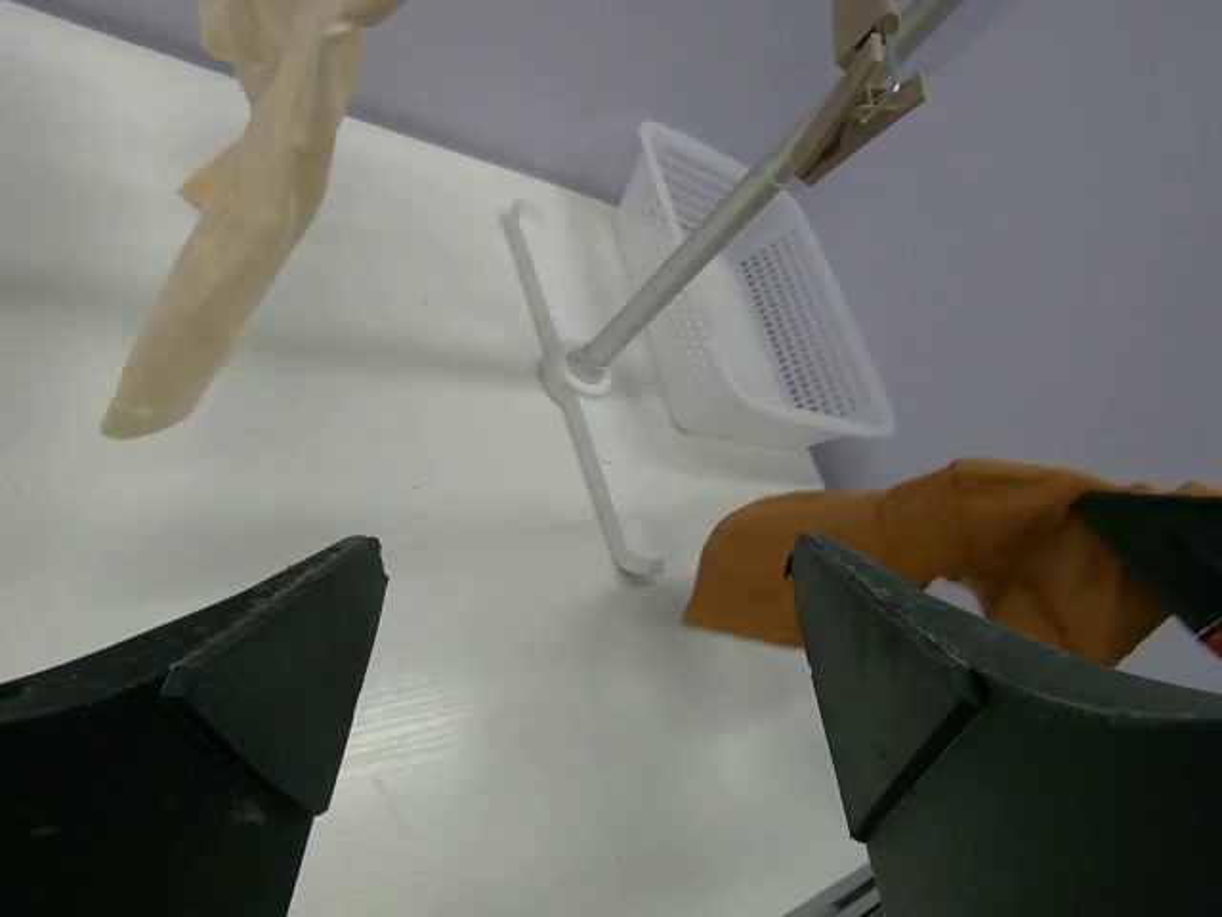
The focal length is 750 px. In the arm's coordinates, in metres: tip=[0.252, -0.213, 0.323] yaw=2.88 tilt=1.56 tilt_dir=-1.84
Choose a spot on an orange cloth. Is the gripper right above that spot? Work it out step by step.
Orange cloth: at (990, 526)
Spot straight below the gripper: (199, 838)
Gap right in the image ~ 0.260 m
Gap up in the image ~ 0.123 m
Image right, in the arm's axes = (cos(yaw), sin(yaw)) = (cos(2.88), sin(2.88)) = (-0.966, 0.259)
Image up, in the arm's axes = (-sin(yaw), cos(yaw)) = (-0.259, -0.966)
Move = gap right * image right + gap up * image up = 0.260 * (-0.966, 0.259) + 0.123 * (-0.259, -0.966) = (-0.283, -0.051) m
Goal = tip + move = (0.252, -0.213) + (-0.283, -0.051) = (-0.031, -0.264) m
Distance to move = sqrt((-0.283)**2 + (-0.051)**2) = 0.288 m
Lined up (within 0.02 m)? 0.288 >= 0.02, so no
